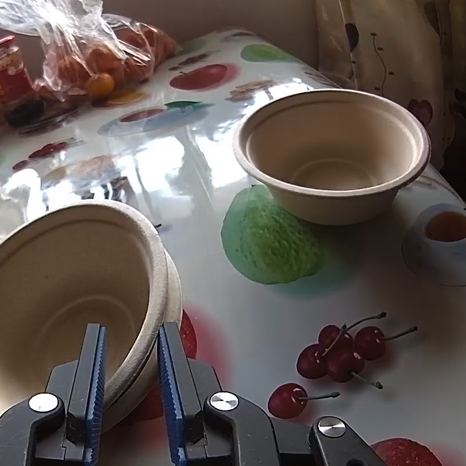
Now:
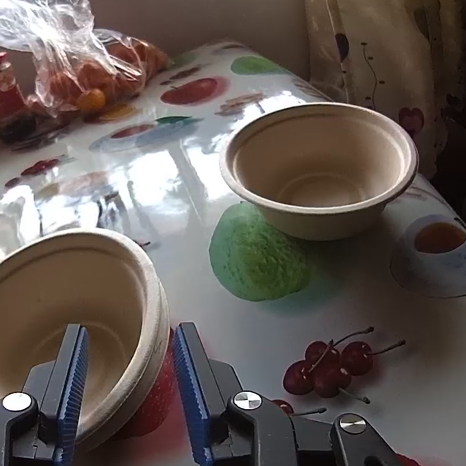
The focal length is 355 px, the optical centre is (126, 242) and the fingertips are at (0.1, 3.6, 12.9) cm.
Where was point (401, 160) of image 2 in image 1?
[413, 148]
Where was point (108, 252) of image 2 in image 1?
[116, 224]
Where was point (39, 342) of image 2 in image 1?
[47, 321]
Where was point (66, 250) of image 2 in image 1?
[72, 222]
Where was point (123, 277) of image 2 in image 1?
[130, 249]
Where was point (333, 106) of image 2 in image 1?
[345, 93]
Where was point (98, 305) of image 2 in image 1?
[107, 278]
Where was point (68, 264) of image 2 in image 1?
[74, 237]
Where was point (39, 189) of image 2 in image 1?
[47, 173]
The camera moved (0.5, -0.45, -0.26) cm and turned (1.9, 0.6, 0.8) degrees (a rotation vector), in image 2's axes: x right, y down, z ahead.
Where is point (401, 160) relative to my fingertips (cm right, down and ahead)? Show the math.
In image 1: (413, 148)
Lens distortion: too large to triangulate
Depth by eye: about 16.1 cm
Right of the camera: about 16.4 cm
Down from the camera: about -4.9 cm
Offset = (right, down, depth) - fingertips = (16.4, -4.9, 16.1) - (0.1, 3.6, 12.9) = (16.3, -8.5, 3.2) cm
Would the fingertips close on that exact spot? no
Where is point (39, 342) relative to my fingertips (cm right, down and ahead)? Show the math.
In image 1: (47, 321)
Lens distortion: small
Corrected for the turn = (47, 321) rotated by (-1.9, -0.6, -0.8) degrees = (44, 335)
Parallax in y = 335 - 342 = -7 px, too small to triangulate
Depth by eye: about 20.2 cm
Right of the camera: about -5.2 cm
Down from the camera: about 6.0 cm
Offset = (right, down, depth) - fingertips = (-5.2, 6.0, 20.2) - (0.1, 3.6, 12.9) = (-5.3, 2.4, 7.3) cm
Would the fingertips close on that exact spot? no
